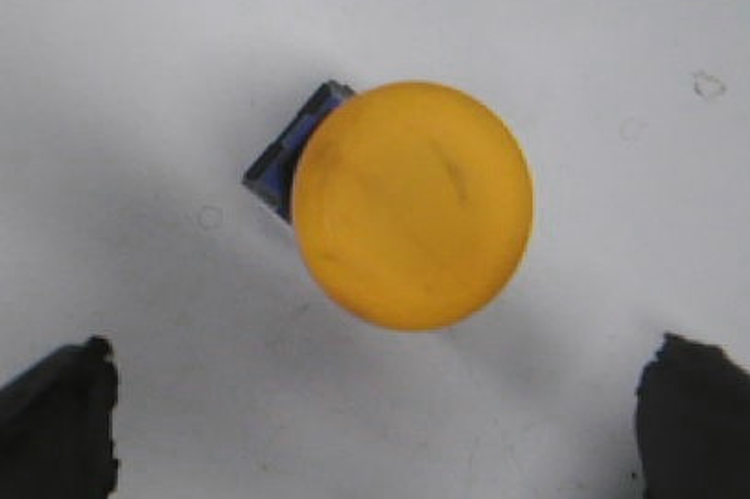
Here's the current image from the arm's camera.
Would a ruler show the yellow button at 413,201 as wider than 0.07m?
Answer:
no
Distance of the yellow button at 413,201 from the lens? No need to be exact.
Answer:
14cm
